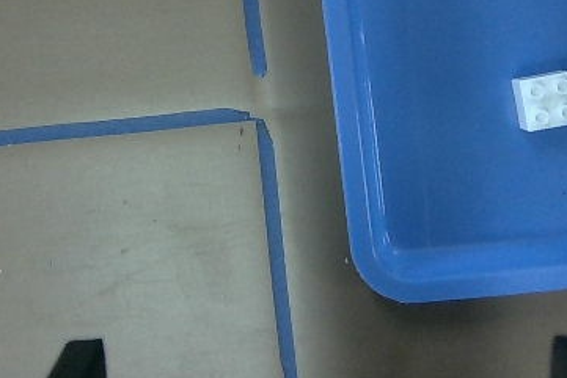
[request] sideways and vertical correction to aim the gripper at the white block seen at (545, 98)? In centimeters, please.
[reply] 15 cm right and 2 cm up
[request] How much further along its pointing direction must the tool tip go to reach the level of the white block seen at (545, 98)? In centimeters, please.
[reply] 28 cm
